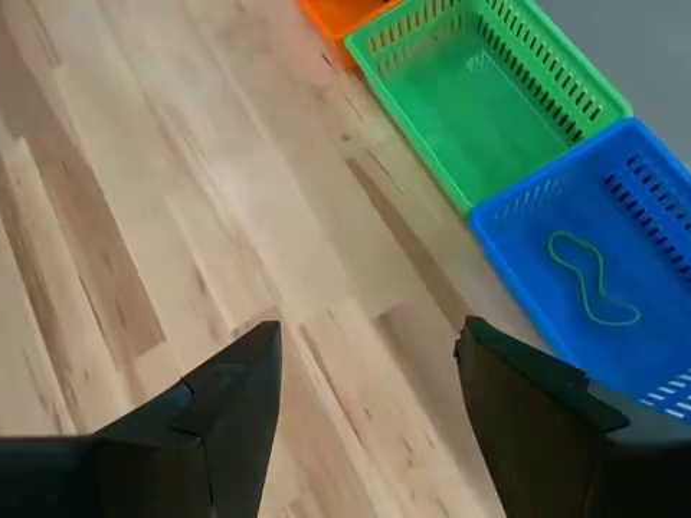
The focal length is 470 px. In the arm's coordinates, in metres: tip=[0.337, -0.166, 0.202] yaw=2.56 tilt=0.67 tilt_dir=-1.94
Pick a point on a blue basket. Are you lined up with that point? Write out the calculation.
Blue basket: pixel (625, 274)
Where the gripper would land if lowered vertically: (400, 379)
Gap right in the picture ≈ 0.145 m
Gap up in the picture ≈ 0.064 m
Picture right, in the arm's axes = (cos(yaw), sin(yaw)) = (cos(2.56), sin(2.56)) = (-0.836, 0.549)
Picture up, in the arm's axes = (-sin(yaw), cos(yaw)) = (-0.549, -0.836)
Move = gap right × picture right + gap up × picture up = 0.145 × (-0.836, 0.549) + 0.064 × (-0.549, -0.836) = (-0.156, 0.026) m
Target = tip + move = (0.337, -0.166) + (-0.156, 0.026) = (0.181, -0.140) m
Length of the move = √((-0.156)² + 0.026²) = 0.158 m
Lined up (within 0.02 m)? 0.158 ≥ 0.02, so no
